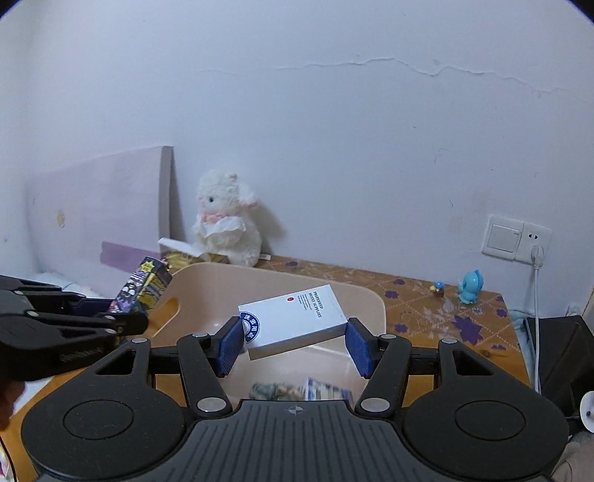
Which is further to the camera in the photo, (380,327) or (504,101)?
(504,101)

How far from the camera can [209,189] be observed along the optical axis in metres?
0.57

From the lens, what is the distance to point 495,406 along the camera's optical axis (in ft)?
0.15

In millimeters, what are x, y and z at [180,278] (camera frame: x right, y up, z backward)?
(-180, -28, -398)

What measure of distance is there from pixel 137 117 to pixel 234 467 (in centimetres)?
92.7

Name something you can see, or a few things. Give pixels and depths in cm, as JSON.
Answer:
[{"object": "white box", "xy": [293, 320], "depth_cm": 14.3}, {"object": "worktop", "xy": [426, 311], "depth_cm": 49.1}]

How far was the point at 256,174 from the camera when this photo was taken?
62.8 centimetres

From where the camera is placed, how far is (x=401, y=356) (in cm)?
8.2

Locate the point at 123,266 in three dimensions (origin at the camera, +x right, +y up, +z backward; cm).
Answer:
(-59.2, -2.1, -80.7)

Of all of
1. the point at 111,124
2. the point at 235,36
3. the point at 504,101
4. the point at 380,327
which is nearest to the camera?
the point at 380,327

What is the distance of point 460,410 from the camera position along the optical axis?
49mm

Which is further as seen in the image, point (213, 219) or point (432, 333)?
point (213, 219)

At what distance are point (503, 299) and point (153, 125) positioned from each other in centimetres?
105.1

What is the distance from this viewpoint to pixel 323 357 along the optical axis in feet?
1.30

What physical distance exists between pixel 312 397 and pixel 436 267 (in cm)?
43.4

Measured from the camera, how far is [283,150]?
0.58 meters

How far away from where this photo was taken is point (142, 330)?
202 mm

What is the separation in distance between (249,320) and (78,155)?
4.083 feet
